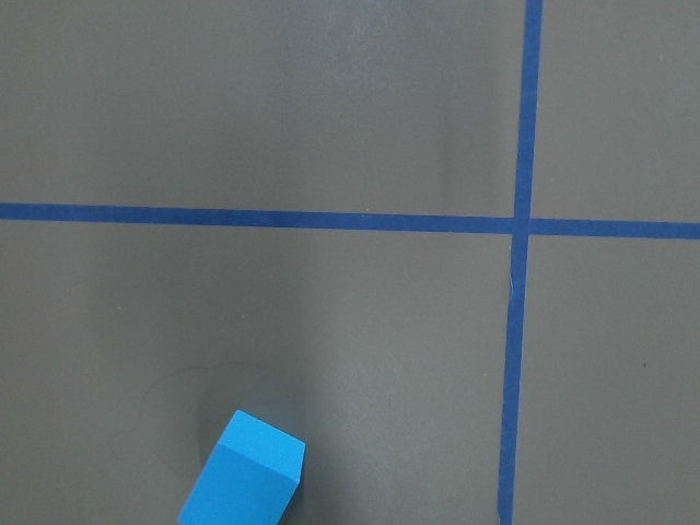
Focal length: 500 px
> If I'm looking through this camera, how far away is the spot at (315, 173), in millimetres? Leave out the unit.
308
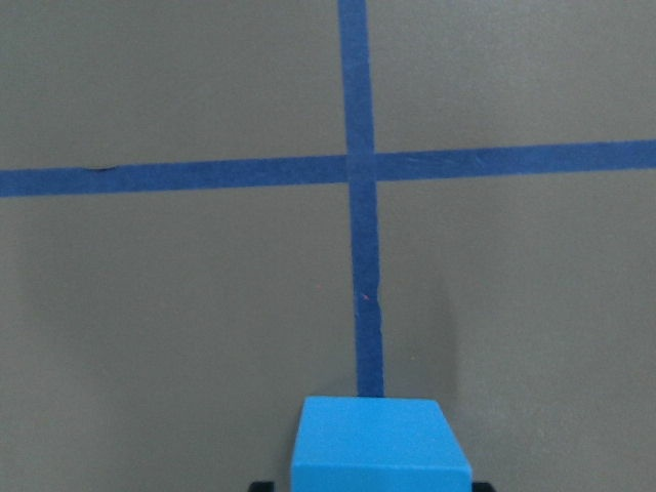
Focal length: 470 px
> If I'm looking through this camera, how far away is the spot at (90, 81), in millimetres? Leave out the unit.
174
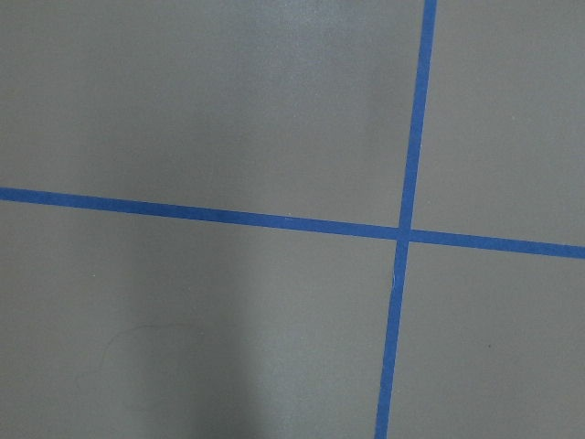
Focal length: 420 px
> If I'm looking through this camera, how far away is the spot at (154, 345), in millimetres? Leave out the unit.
342
